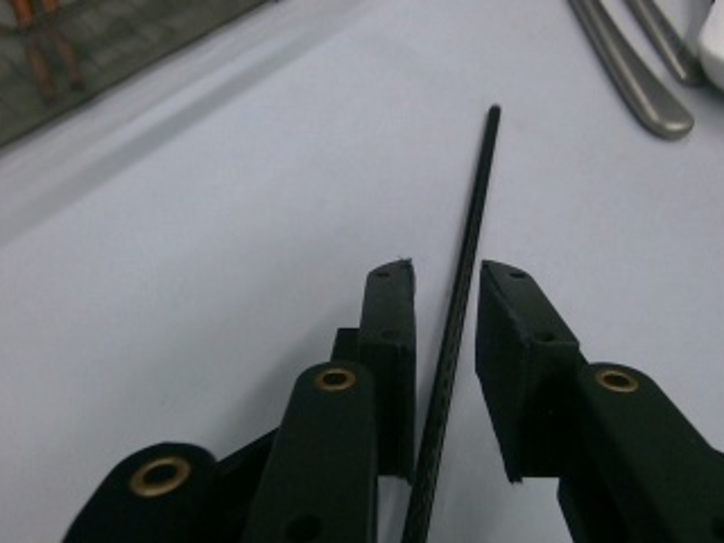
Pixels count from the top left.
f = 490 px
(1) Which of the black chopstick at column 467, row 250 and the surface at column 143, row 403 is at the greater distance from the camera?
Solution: black chopstick at column 467, row 250
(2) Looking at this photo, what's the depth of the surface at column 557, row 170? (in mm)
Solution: 169
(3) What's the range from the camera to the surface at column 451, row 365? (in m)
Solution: 0.132
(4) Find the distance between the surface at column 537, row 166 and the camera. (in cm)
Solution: 17.0
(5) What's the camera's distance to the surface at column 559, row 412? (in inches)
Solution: 2.9
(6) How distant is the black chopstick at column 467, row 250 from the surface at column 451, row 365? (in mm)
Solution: 38
